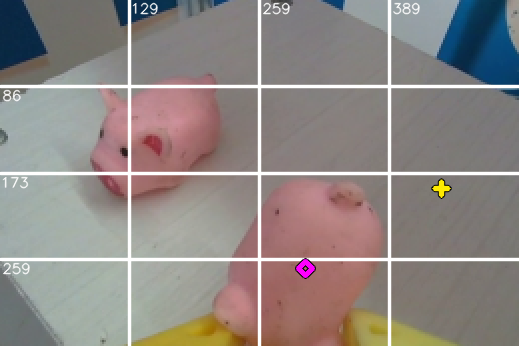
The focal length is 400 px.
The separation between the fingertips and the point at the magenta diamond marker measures 0.025 m.
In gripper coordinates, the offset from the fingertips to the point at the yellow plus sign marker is 0.055 m right, 0.006 m up and 0.062 m forward.
